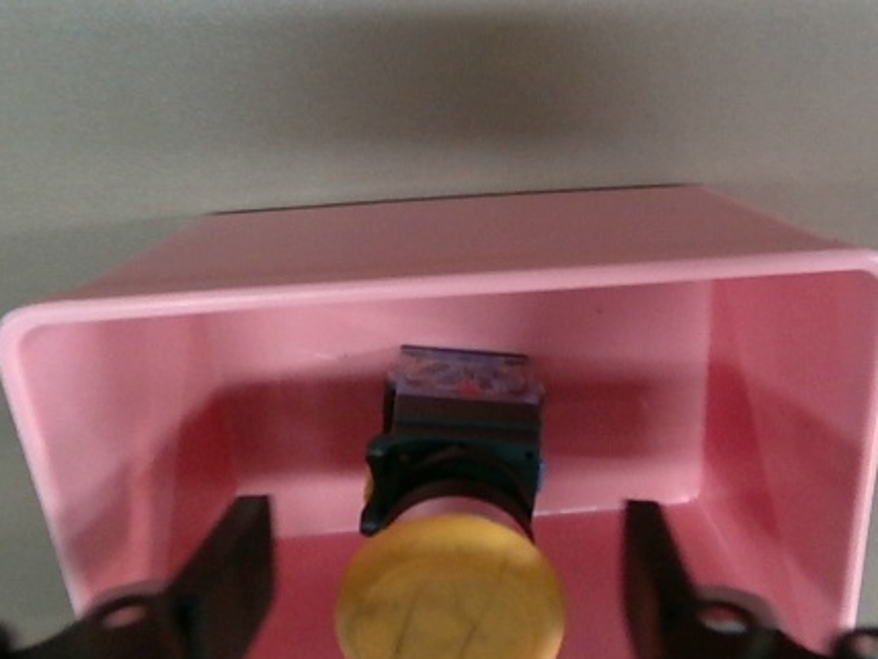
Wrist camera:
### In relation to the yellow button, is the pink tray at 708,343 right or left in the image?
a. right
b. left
a

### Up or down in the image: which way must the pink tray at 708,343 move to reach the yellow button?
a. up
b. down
b

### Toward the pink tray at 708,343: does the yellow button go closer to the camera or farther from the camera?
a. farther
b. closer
a

